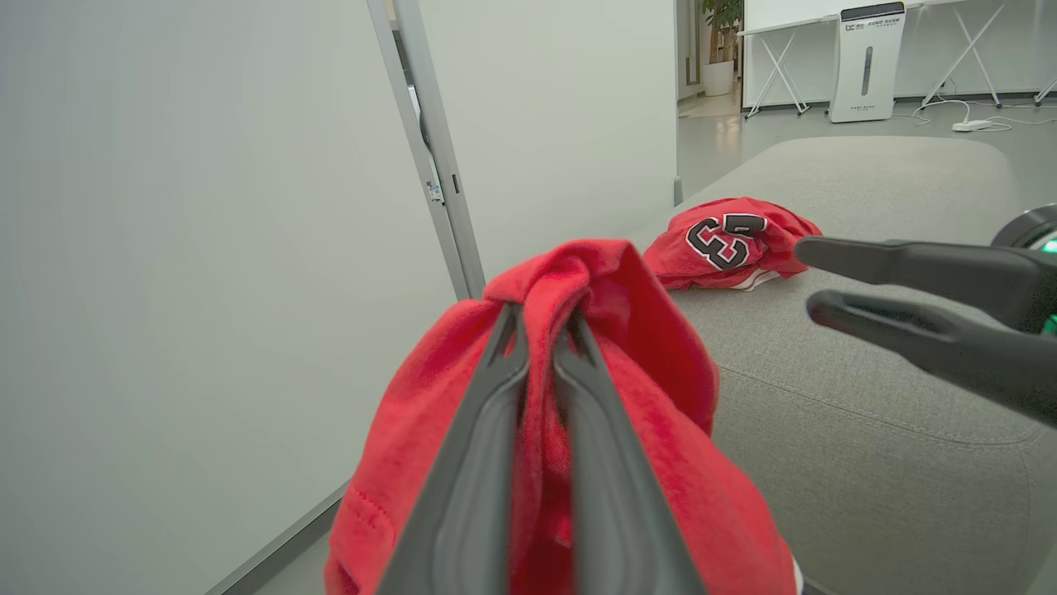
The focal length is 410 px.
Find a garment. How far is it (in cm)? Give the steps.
Position in the image: (724, 245)
Edges: (731, 287), (733, 198)
Size in pixels = √((733 - 731)² + (287 - 198)²) = 89 px
Physical size ≈ 10.5 cm
Distance = focal length × physical size / size in pixels = 410 × 10.5 / 89 = 48.4 cm
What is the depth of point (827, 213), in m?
0.610
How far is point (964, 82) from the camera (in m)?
2.314
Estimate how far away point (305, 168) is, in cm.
56.3
